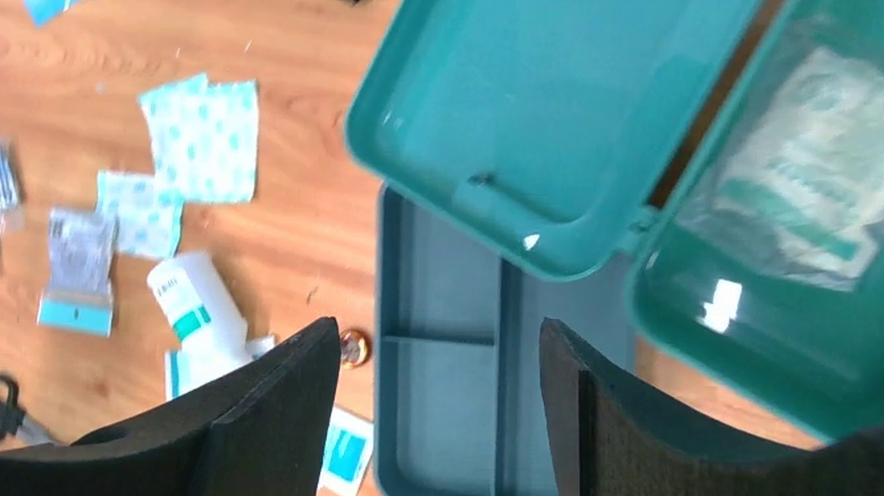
Prompt: 7cm forward along the gripper axis — would that still leave it short of the green label at pixel (195, 319)? Return a boolean.
Response: true

Prompt: The green label at pixel (195, 319), left or right of the fingertips, and how much? Reply in plain English.
Response: 17.3cm to the left, more or less.

